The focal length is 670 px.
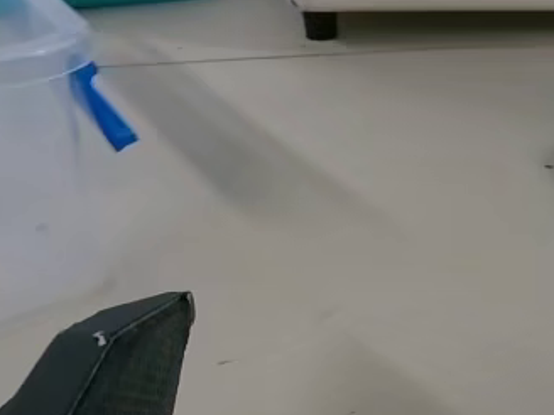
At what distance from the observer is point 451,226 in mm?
216

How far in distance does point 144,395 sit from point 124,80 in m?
0.27

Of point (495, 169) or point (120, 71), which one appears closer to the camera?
point (495, 169)

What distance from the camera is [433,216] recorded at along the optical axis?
222 mm

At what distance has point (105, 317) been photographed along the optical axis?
0.09 m

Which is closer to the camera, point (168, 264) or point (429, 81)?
point (168, 264)

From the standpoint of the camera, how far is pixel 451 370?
160 millimetres

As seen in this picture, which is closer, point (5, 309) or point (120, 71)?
point (5, 309)

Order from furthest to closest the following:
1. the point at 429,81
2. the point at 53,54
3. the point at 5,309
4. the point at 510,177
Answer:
the point at 429,81 → the point at 510,177 → the point at 5,309 → the point at 53,54

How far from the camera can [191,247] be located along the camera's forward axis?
0.701 ft

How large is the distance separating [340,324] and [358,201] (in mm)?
66

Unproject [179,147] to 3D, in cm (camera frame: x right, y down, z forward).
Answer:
(-3.7, -2.3, 27.2)

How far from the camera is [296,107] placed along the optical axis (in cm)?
30.2

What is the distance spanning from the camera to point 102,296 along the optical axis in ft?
0.64

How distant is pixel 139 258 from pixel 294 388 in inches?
2.90

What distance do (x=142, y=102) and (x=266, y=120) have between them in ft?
0.19

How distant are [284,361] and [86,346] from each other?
0.316 ft

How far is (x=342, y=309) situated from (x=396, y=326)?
0.02 metres

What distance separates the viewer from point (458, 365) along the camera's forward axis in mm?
161

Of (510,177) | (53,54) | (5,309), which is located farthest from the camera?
(510,177)

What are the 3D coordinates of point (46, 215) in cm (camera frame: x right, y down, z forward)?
(-6.1, 0.3, 18.7)

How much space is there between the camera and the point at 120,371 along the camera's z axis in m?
0.08

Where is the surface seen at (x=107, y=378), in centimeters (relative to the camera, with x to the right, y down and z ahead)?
(-1.8, 1.9, 7.3)
